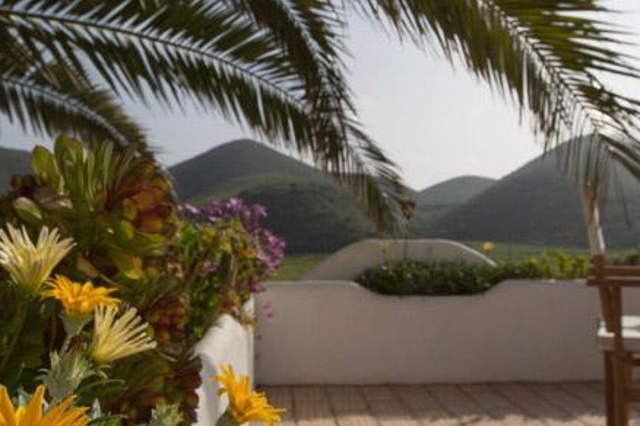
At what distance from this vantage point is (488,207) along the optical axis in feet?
22.9

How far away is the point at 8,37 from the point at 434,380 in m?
3.40

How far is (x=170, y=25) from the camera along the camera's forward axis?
3.19m

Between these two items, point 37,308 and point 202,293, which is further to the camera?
point 202,293

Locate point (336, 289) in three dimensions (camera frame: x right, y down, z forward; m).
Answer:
(0.10, 0.47, 4.89)

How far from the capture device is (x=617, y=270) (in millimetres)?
2645

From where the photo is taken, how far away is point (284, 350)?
15.8ft

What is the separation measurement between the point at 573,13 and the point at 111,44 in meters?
1.72

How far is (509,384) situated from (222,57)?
2752 millimetres

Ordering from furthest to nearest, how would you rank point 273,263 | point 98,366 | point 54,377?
1. point 273,263
2. point 98,366
3. point 54,377

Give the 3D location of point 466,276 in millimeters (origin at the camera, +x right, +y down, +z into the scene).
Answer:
(928, 396, 5009)

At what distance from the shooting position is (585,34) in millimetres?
2062

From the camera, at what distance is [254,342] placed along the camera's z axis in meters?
4.74

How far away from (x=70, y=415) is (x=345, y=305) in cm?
447

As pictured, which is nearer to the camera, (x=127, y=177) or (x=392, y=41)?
(x=127, y=177)

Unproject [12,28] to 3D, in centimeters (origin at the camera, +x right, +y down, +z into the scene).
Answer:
(-102, -61, 257)

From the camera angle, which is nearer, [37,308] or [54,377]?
[54,377]

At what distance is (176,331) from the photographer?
1227 millimetres

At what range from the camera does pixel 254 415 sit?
2.11ft

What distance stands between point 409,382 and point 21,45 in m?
3.24

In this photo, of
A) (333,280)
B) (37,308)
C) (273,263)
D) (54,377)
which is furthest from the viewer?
(333,280)

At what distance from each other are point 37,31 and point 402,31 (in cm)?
126

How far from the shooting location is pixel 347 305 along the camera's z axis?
4865 mm
